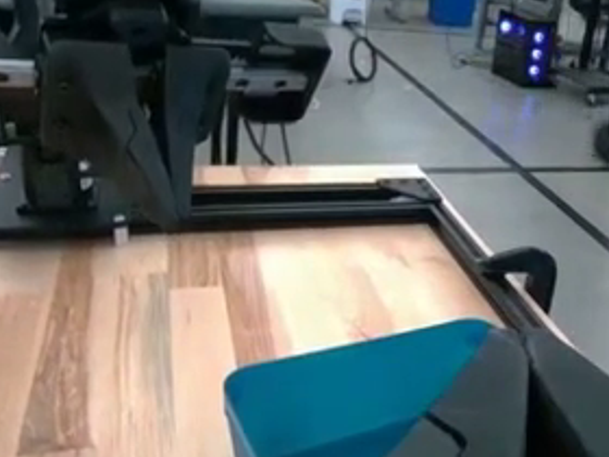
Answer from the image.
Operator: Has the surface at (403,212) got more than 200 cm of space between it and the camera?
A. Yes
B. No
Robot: B
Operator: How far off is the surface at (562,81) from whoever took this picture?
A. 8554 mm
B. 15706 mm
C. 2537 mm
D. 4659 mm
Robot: D
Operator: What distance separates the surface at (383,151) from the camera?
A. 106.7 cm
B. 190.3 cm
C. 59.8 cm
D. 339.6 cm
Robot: D
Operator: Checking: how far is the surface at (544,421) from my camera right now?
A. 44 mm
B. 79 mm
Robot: B
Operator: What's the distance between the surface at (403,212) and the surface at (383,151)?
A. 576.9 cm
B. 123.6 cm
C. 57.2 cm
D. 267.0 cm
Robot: D
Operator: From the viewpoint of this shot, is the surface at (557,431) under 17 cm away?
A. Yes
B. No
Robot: A
